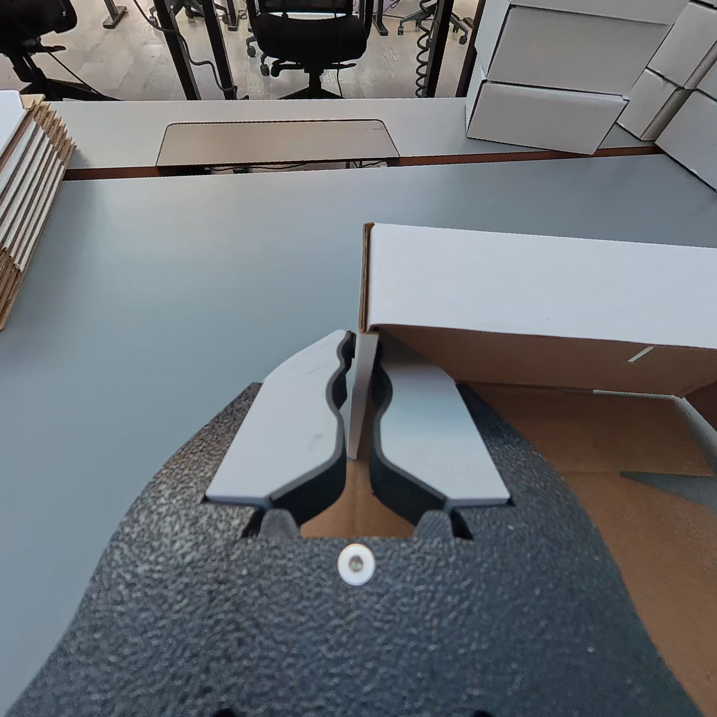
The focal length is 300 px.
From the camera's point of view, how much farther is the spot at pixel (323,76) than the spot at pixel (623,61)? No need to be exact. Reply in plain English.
80 inches.
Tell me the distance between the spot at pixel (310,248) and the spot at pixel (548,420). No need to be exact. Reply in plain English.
Estimated: 8 inches.
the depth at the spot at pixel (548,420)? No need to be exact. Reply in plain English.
Approximately 7 inches.
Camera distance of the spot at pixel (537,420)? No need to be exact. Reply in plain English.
The camera is 7 inches from the spot at pixel (537,420).
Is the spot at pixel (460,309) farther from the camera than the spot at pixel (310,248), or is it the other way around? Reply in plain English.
The spot at pixel (310,248) is deeper.
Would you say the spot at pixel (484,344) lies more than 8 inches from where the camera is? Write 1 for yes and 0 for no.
0
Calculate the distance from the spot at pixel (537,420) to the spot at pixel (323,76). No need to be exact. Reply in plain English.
Just about 123 inches.
